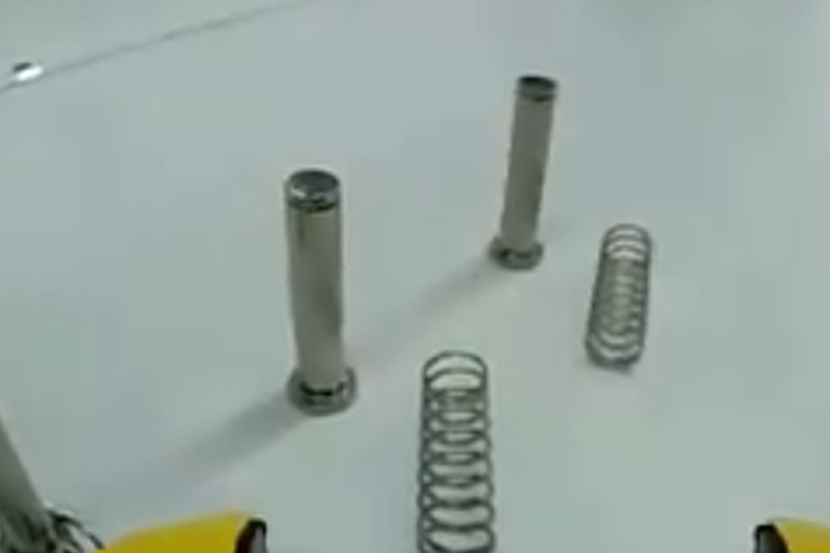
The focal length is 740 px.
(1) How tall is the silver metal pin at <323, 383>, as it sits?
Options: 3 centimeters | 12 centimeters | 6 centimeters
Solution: 6 centimeters
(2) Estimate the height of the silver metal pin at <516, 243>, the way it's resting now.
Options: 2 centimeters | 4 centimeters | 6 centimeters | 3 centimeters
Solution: 6 centimeters
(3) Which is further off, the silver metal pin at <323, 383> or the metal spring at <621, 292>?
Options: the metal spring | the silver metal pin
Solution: the metal spring
